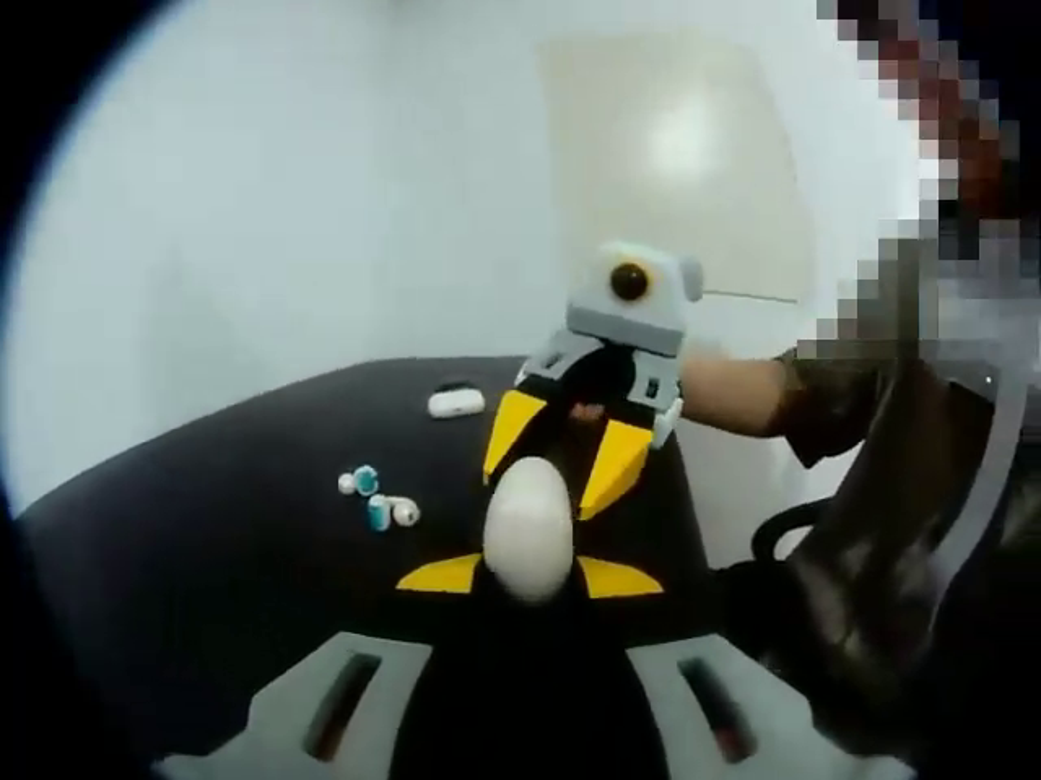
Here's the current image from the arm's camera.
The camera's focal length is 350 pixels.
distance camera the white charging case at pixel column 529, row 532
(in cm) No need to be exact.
10 centimetres, roughly.
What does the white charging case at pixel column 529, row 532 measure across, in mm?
Around 28 millimetres across.
